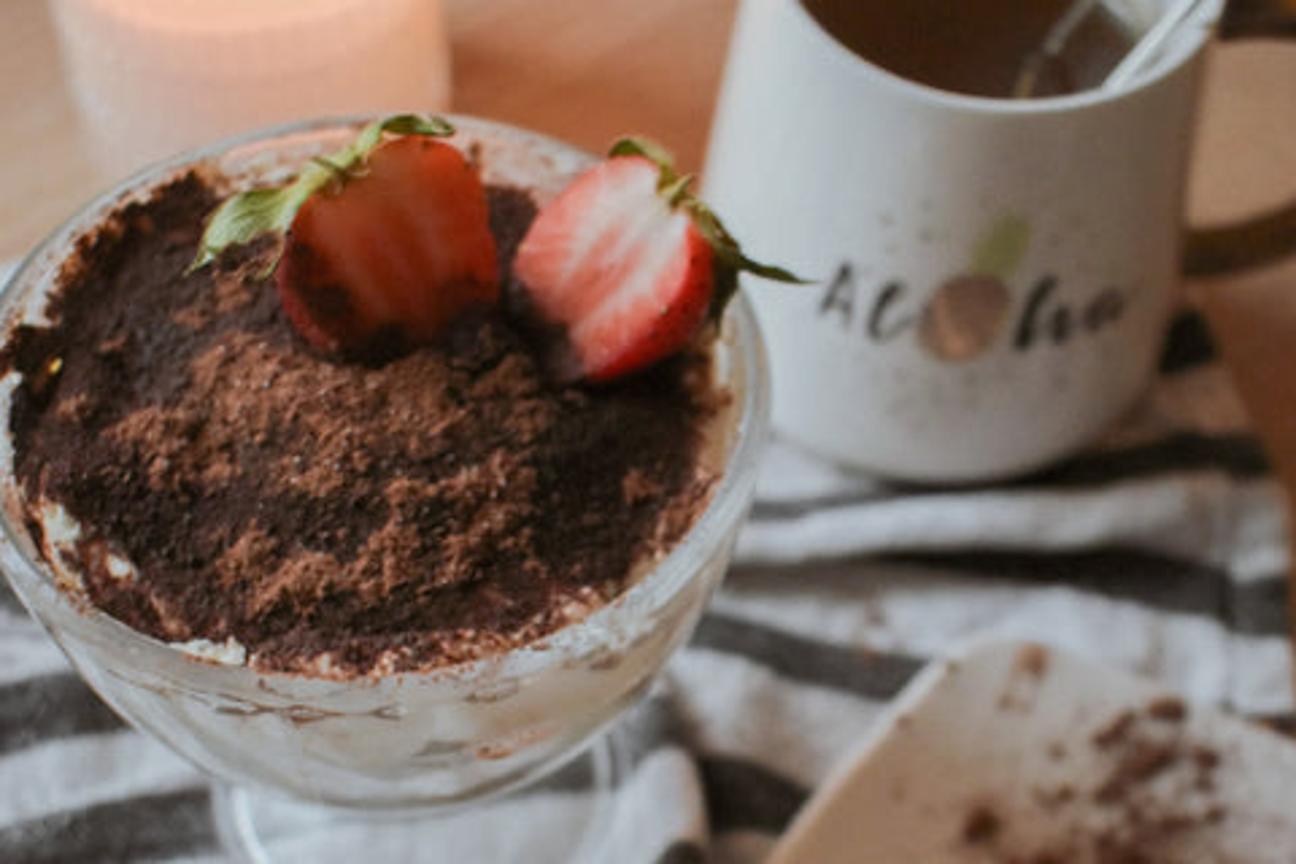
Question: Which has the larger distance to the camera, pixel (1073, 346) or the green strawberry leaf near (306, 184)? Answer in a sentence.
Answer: Between pixel (1073, 346) and the green strawberry leaf near (306, 184), the more distant from the lens is pixel (1073, 346).

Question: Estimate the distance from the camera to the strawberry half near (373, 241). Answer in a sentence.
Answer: From the lens, the strawberry half near (373, 241) is about 339 millimetres away.

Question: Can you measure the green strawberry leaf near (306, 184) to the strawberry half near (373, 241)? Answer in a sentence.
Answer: Between the green strawberry leaf near (306, 184) and the strawberry half near (373, 241), the distance is 14 millimetres.

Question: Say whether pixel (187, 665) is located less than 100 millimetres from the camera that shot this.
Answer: No.

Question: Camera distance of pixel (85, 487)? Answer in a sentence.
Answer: Seen from the camera, pixel (85, 487) lies at a depth of 332 millimetres.

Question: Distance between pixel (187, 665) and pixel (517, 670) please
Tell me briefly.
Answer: As the crow flies, pixel (187, 665) to pixel (517, 670) is 41 millimetres.

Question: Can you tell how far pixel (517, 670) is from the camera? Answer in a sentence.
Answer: Judging by eye, pixel (517, 670) is 315 millimetres from the camera.

